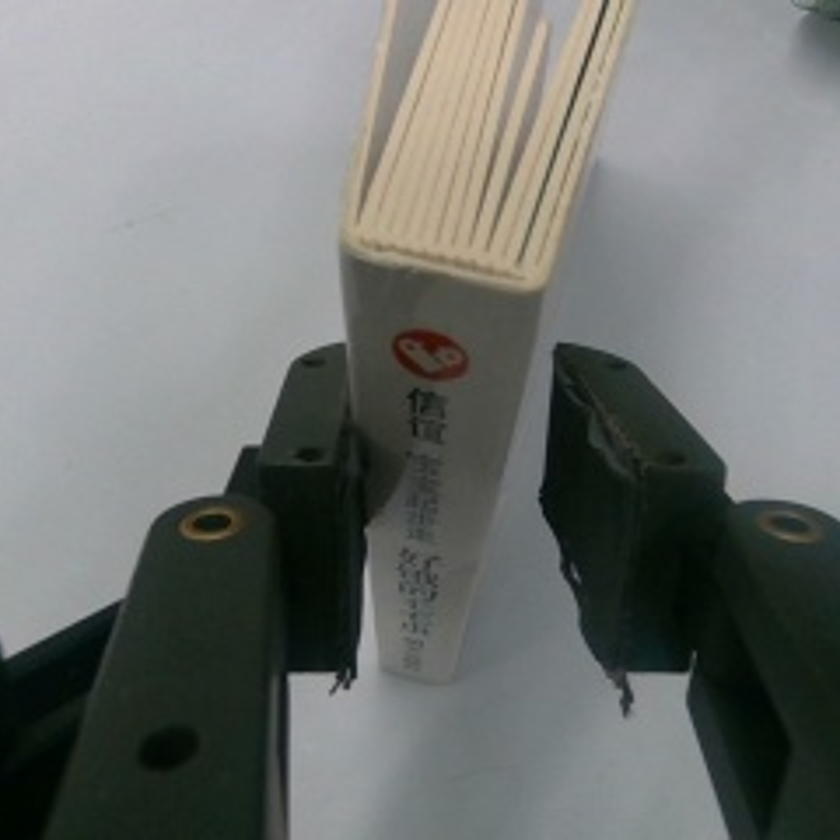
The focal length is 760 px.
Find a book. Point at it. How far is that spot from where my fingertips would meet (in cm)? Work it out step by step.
Where the fingertips would meet: pixel (474, 470), depth: about 11.4 cm
Book: pixel (477, 124), depth: about 7.1 cm
Ahead = object depth - fingertip depth = 7.1 - 11.4 = -4.3 cm
Right of the fingertips: about -0.3 cm
Down from the fingertips: about -3.5 cm
Total distance = sqrt(ahead^2 + right^2 + down^2) = sqrt((-4.3)^2 + (-0.3)^2 + (-3.5)^2) = 5.6 cm
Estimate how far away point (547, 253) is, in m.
0.067
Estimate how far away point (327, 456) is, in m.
0.081
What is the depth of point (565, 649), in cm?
16.8
